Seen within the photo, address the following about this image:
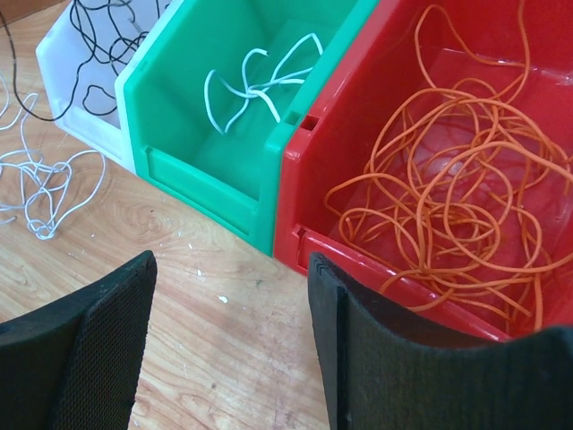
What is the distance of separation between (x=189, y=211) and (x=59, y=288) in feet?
0.413

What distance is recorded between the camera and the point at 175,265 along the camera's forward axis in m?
0.260

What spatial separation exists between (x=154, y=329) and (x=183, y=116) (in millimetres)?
145

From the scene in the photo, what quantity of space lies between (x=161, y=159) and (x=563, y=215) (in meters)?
0.217

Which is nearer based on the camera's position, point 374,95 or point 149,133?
point 374,95

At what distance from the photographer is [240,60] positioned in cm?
27.8

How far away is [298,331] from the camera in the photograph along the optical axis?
0.718 feet

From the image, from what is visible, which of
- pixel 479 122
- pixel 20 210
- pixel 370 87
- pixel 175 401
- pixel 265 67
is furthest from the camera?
pixel 20 210

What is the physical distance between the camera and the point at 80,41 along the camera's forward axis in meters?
0.293

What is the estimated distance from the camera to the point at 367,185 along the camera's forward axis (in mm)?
210

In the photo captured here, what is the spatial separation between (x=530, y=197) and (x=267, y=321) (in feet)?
0.498

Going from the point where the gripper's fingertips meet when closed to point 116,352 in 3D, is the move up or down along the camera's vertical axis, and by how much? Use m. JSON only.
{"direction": "down", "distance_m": 0.019}

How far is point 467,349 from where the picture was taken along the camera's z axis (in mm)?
45

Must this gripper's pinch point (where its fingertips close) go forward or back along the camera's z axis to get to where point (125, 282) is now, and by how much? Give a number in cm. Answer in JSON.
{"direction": "back", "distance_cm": 4.0}

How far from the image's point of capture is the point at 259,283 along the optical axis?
0.236 metres

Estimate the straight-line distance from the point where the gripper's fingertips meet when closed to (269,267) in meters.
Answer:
0.092

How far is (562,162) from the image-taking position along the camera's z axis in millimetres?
187

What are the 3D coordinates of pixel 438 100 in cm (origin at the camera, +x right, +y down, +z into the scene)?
(7.9, -6.0, 21.0)

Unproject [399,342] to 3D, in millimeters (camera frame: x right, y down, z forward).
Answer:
(19, 21, 67)

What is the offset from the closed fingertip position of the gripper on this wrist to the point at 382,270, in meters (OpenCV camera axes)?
(0.061, 0.005, 0.021)

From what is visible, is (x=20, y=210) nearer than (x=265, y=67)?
No

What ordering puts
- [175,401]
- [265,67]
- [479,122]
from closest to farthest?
1. [479,122]
2. [175,401]
3. [265,67]

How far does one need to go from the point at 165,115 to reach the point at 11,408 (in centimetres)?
21.6

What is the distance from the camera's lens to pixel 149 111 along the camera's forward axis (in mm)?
235

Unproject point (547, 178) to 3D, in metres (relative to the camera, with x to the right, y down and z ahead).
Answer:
(0.128, -0.018, 0.203)

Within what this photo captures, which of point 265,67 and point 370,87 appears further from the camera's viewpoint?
point 265,67
